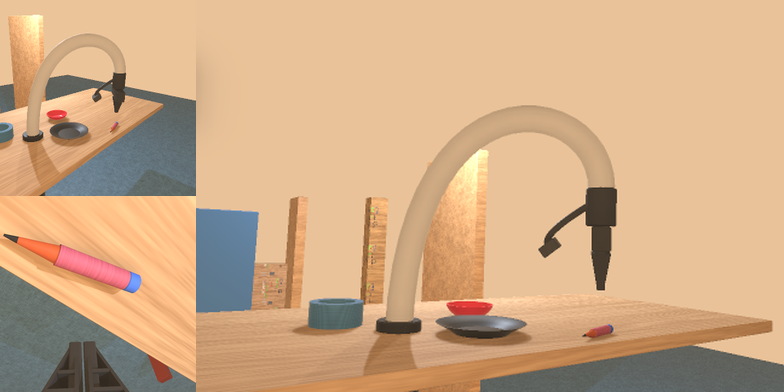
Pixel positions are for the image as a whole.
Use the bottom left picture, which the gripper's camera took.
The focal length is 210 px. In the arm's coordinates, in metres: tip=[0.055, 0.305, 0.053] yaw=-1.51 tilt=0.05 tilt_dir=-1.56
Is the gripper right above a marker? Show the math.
Marker: pixel (81, 263)
Where the gripper would land: (75, 272)
Offset right in the picture ≈ 0.006 m
Offset up in the picture ≈ 0.009 m
Picture right, in the arm's axes = (cos(yaw), sin(yaw)) = (cos(-1.51), sin(-1.51)) = (0.061, -0.998)
Picture up, in the arm's axes = (-sin(yaw), cos(yaw)) = (0.998, 0.061)
Move = offset right × picture right + offset up × picture up = 0.006 × (0.061, -0.998) + 0.009 × (0.998, 0.061) = (0.009, -0.005) m
Target = tip + move = (0.055, 0.305) + (0.009, -0.005) = (0.064, 0.300) m
Length of the move = √(0.009² + (-0.005)²) = 0.010 m
Lined up (within 0.02 m)? 0.010 < 0.02, so yes
